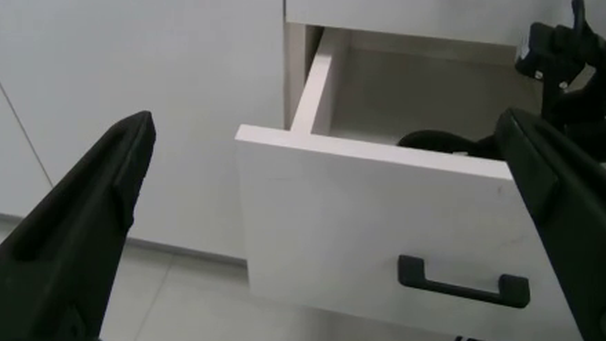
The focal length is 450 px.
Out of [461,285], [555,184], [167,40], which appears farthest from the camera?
[167,40]

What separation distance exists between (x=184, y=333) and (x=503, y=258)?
1.794ft

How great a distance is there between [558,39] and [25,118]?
2.050 ft

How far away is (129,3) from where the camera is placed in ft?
1.497

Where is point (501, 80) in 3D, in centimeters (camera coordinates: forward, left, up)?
(65.9, -29.0, 13.2)

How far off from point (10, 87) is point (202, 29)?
0.295 m

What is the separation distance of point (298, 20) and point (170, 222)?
0.396m

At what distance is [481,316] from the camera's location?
1.376ft

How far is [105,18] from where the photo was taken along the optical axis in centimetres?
47.3

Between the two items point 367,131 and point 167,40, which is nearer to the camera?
point 167,40

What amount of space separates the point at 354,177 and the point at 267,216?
0.089 metres

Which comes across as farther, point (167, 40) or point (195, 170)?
point (195, 170)

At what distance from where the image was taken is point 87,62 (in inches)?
20.38

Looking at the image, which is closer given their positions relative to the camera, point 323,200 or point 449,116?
point 323,200

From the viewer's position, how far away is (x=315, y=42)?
1.585 feet

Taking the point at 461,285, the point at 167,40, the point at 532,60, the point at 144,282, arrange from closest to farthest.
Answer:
1. the point at 532,60
2. the point at 461,285
3. the point at 167,40
4. the point at 144,282

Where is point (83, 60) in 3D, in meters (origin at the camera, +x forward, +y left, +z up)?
(0.515, 0.255, 0.128)

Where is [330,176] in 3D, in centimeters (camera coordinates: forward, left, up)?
(33.5, -2.0, -0.4)

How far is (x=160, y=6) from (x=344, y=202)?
0.280 metres

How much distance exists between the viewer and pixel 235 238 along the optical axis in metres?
0.689

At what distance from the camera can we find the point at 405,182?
1.068 feet

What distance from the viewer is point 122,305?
764 mm

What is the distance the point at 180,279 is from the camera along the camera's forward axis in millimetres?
788
